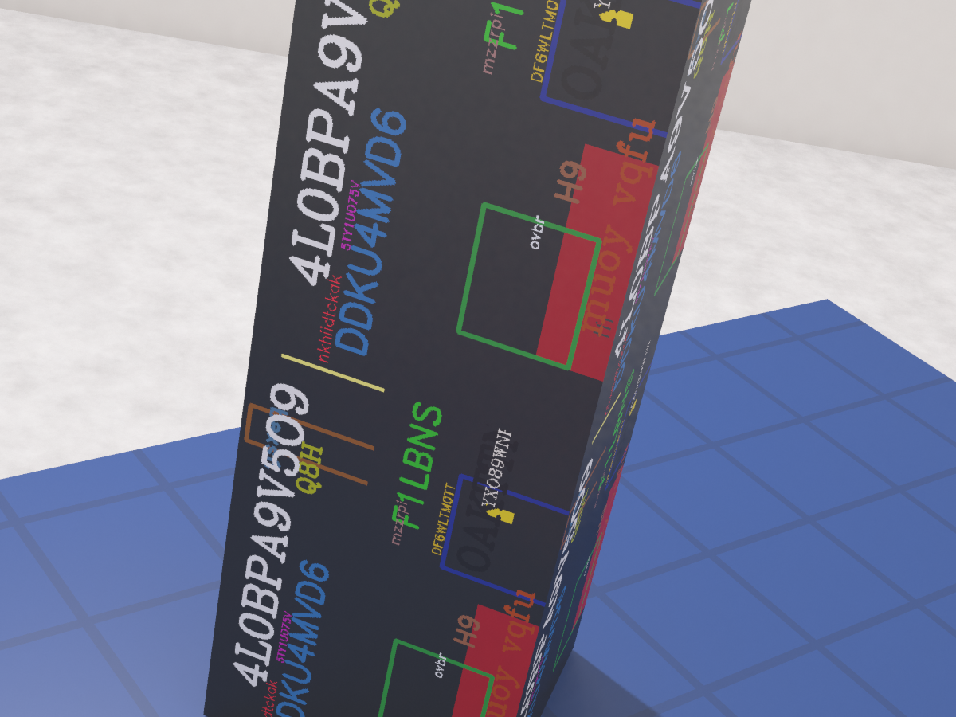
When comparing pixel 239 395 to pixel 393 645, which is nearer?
pixel 393 645

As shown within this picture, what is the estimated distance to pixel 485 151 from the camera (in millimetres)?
271

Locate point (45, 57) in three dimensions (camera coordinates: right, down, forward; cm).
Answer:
(-78.0, -54.2, 284.6)

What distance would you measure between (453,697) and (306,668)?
33 mm

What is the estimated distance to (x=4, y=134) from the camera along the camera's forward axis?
2.535m

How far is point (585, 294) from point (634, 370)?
5.2cm

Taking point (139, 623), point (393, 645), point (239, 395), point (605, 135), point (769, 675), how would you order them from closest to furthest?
point (605, 135), point (393, 645), point (139, 623), point (769, 675), point (239, 395)

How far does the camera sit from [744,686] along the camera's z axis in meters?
0.395

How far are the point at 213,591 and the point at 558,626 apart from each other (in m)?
0.094

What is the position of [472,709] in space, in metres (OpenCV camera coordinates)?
(-0.001, 0.072, 0.324)

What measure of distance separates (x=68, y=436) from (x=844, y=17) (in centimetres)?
185.7

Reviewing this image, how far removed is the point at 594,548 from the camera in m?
0.365

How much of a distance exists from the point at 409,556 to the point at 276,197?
76 millimetres

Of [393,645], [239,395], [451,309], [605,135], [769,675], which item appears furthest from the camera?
[239,395]

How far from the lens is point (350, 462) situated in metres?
0.308

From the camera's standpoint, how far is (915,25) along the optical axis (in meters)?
3.071

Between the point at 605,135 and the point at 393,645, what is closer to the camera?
the point at 605,135

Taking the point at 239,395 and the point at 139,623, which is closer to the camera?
the point at 139,623

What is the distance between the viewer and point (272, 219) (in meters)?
0.290

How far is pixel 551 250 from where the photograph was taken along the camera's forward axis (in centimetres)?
27.4

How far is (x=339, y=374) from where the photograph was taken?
300 mm

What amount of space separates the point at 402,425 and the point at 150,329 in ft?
6.044

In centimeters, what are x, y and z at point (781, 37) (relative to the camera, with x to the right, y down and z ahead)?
(59.2, -62.5, 307.8)
